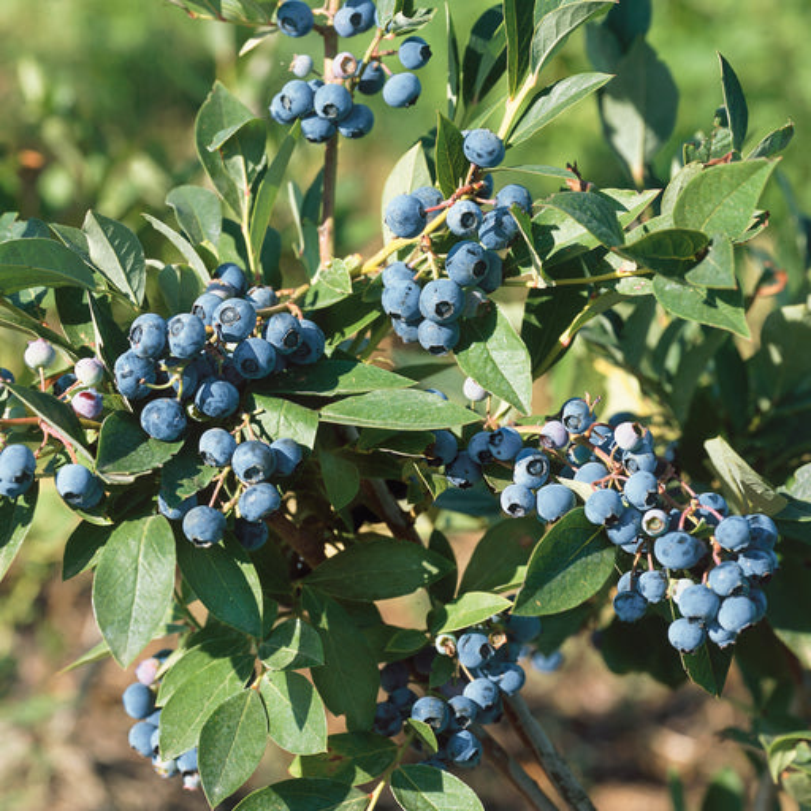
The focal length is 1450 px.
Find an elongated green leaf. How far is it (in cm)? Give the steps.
Position in the image: (398, 411)
Edges: (322, 409), (477, 415)
Size in pixels = sqrt((477 - 322)^2 + (415 - 409)^2) = 155 px
Actual size ≈ 5.2 cm
Distance = focal length * actual size / size in pixels = 1450 * 5.2 / 155 = 48.6 cm
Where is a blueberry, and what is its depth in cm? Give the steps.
Position in the image: (133, 376)
Edges: (125, 352), (141, 398)
Size in pixels = sqrt((141 - 125)^2 + (398 - 352)^2) = 49 px
Actual size ≈ 1.6 cm
Distance = focal length * actual size / size in pixels = 1450 * 1.6 / 49 = 47.3 cm
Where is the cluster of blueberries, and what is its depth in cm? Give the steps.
Position in the image: (632, 518)
Edges: (436, 433), (765, 604)
Size in pixels = sqrt((765 - 436)^2 + (604 - 433)^2) = 371 px
Actual size ≈ 13.1 cm
Distance = focal length * actual size / size in pixels = 1450 * 13.1 / 371 = 51.2 cm
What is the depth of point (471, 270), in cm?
48.7
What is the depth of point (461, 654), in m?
0.547
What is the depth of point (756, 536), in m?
0.514
